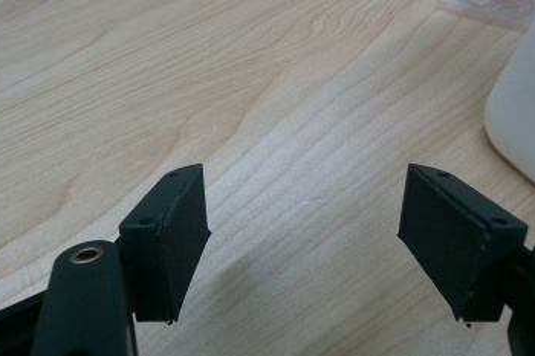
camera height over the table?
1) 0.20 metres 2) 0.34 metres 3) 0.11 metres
3) 0.11 metres
